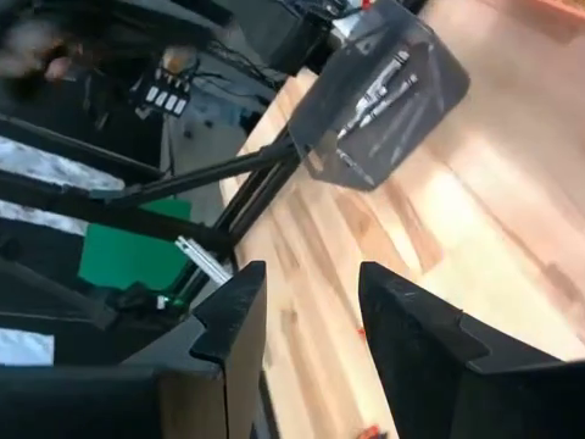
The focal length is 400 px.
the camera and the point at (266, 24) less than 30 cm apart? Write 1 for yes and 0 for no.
0
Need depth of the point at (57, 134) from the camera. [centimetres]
331.1
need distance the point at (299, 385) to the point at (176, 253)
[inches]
106.0
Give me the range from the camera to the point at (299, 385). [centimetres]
50.9
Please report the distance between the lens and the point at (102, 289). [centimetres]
77.9
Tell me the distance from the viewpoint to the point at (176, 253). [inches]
119.8
